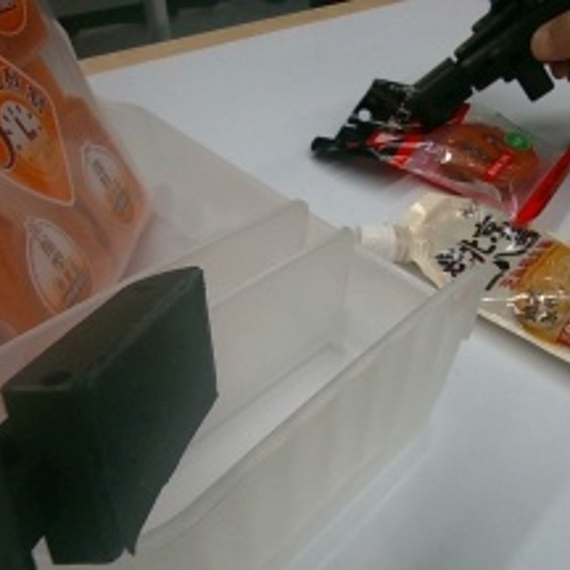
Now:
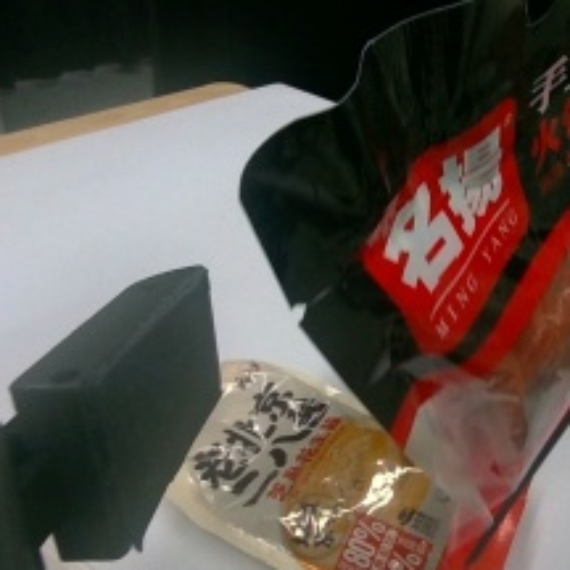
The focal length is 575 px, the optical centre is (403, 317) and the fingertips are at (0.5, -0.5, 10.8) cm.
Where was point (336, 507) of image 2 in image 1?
[558, 295]
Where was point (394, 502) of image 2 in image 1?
out of view
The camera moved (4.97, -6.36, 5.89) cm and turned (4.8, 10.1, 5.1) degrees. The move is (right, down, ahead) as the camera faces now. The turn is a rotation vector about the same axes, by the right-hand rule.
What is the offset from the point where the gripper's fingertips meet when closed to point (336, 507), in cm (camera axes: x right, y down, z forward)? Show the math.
Same point in image 1: (558, 295)
Lens distortion: small
Without the rotation = (558, 295) rotated by (-4.8, -10.1, -5.1) degrees = (453, 334)
Parallax in y = 334 − 507 = -173 px
Pixels from centre = 334 − 317 = 17 px
Depth = (focal length × move down − pixels from centre × move ahead) / parallax = (575 × (-6.36) − 17 × 5.89) / (-173) = (-3657 − 100.13) / (-173) = -3757.13 / (-173) = 21.7 cm
Right of the camera = (x − centre x) × depth / focal length = (336 − 403) × 21.7 / 575 = -2.5 cm
Down from the camera = (y − centre y) × depth / focal length = (507 − 317) × 21.7 / 575 = 7.2 cm
Offset = (right, down, depth) − fingertips = (-2.5, 7.2, 21.7) − (0.5, -0.5, 10.8) = (-3.0, 7.7, 10.9) cm
Would the fingertips close on that exact spot? no
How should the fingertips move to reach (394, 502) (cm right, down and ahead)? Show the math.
Same point in image 1: out of view, so can't triangulate
Depth by eye ≈ 21.8 cm
Right of the camera = (x − centre x) × depth / focal length = (394 − 403) × 21.8 / 575 = -0.3 cm
Down from the camera = (y − centre y) × depth / focal length = (502 − 317) × 21.8 / 575 = 7.0 cm
Offset = (right, down, depth) − fingertips = (-0.3, 7.0, 21.8) − (0.5, -0.5, 10.8) = (-0.8, 7.5, 11.0) cm
Would the fingertips close on that exact spot? no
